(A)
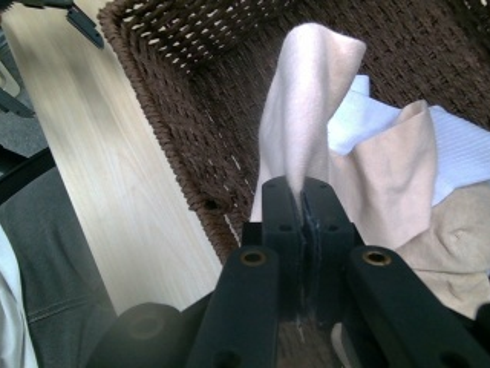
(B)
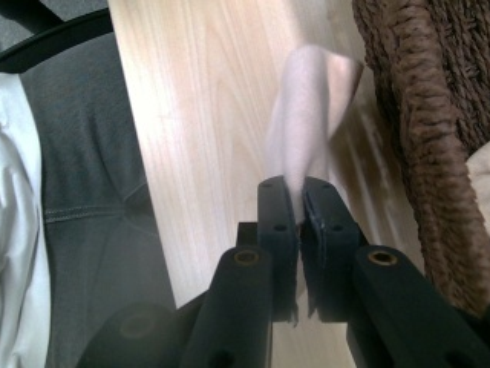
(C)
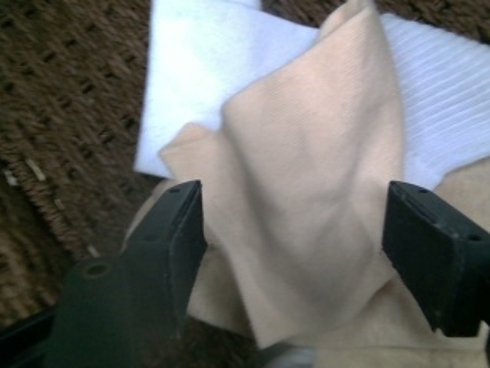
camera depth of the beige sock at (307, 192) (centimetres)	8.6
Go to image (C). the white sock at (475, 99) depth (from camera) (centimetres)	11.3
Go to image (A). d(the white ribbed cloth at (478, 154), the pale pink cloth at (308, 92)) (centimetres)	19.3
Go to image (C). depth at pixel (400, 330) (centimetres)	11.6
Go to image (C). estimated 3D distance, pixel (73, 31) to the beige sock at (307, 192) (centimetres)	14.5
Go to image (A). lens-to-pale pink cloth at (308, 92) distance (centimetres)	11.1
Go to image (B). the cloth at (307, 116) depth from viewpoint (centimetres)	11.0
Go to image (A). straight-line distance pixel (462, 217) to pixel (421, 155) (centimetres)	5.2
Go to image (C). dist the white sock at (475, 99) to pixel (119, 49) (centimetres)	15.2
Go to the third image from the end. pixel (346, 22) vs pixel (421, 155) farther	pixel (346, 22)
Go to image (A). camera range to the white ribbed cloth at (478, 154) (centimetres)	23.2
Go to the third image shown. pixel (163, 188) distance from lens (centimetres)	14.1
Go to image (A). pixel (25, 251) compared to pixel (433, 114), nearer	pixel (433, 114)
